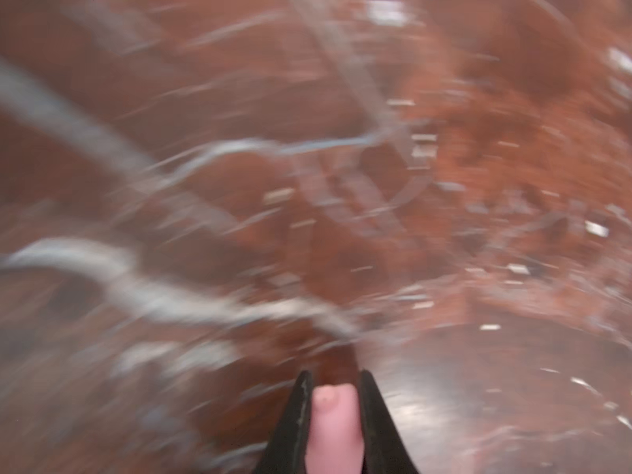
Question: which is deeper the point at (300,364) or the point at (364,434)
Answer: The point at (300,364) is more distant.

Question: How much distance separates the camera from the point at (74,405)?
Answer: Roughly 3.7 inches.

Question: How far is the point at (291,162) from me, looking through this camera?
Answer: Roughly 3.9 inches.

